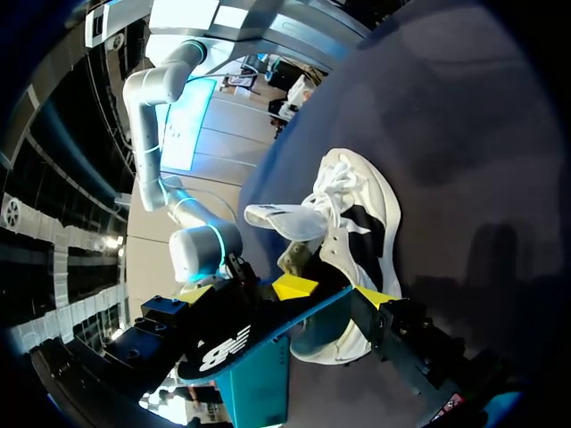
> What's the depth to the shoe at pixel column 357, row 232? (Unit: centimeters)
17.6 centimeters
> Tell me how far into the scene pixel column 384, row 345 sits, measured from the camera. (Unit: centimeters)
6.2 centimeters
> Guess how far pixel column 373, row 367 is from the lens. (Unit: centimeters)
17.3 centimeters
